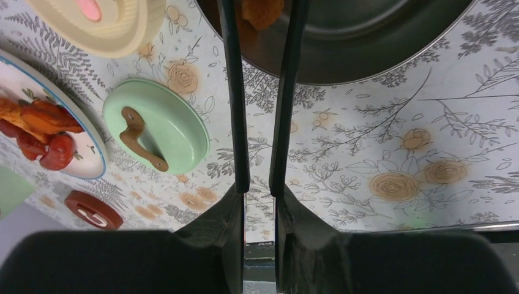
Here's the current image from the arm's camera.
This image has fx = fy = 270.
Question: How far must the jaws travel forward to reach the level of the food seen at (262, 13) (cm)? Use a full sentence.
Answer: In the gripper's forward direction, the gap from the tips to the food seen at (262, 13) measures 5.1 centimeters.

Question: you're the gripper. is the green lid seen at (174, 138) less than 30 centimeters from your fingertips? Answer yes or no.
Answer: Yes

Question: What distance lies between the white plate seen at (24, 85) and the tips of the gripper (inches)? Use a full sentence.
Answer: Measured from the fingertips, the white plate seen at (24, 85) is 12.3 inches away.

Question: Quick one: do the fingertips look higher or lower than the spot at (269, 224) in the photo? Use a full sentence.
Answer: The fingertips are higher in the photo.

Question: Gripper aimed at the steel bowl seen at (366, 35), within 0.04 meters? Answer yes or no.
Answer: No

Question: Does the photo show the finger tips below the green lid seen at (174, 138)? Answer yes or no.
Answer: Yes.

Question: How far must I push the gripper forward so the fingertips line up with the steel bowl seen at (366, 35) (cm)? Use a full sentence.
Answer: Moving straight along its axis, the tool tip reaches the level of the steel bowl seen at (366, 35) after 5.6 centimeters.

